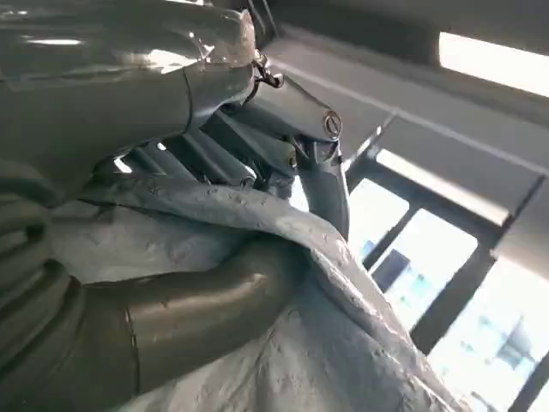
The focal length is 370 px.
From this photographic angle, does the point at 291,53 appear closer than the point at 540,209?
No

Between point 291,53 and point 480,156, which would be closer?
point 480,156

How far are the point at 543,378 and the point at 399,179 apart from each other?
1.49m

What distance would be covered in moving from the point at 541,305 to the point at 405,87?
1.77 meters

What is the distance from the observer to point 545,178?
6.921 ft

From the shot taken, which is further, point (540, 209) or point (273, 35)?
point (273, 35)

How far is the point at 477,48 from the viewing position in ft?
5.23

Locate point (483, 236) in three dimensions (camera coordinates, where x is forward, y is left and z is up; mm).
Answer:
(2220, -1330, -194)

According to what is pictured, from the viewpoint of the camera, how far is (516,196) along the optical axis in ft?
7.05

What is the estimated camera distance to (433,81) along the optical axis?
2626 millimetres

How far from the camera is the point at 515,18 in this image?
2095 millimetres

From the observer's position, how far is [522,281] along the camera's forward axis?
2.02 metres

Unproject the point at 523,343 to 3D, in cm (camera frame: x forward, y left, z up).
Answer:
(187.9, -136.6, -75.7)

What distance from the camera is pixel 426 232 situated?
242.9 centimetres

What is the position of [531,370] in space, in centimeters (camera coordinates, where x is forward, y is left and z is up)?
(181.0, -136.1, -87.3)

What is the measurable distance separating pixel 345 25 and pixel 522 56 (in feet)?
6.09

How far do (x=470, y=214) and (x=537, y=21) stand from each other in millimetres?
1210

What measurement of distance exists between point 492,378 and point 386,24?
2.61 meters

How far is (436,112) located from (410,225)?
85.0 centimetres

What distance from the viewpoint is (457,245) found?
90.67 inches

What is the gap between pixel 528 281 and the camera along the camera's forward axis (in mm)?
2005
